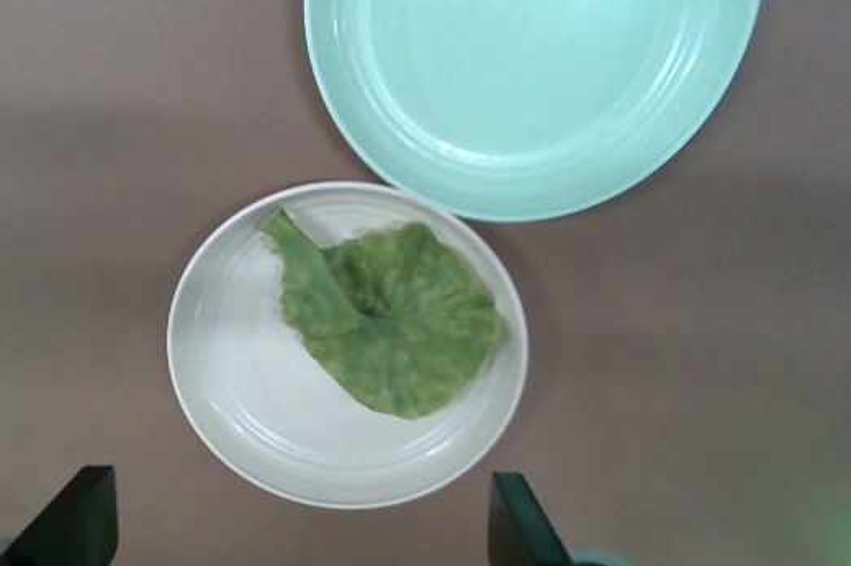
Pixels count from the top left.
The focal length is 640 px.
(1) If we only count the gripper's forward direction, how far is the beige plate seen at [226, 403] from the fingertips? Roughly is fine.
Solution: 0.21 m.
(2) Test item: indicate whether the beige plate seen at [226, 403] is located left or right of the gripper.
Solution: Left.
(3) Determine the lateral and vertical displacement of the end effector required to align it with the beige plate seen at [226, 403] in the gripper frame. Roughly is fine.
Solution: Left: 0.06 m and down: 0.04 m.
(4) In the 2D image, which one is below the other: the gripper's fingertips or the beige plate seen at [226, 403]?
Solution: The gripper's fingertips.
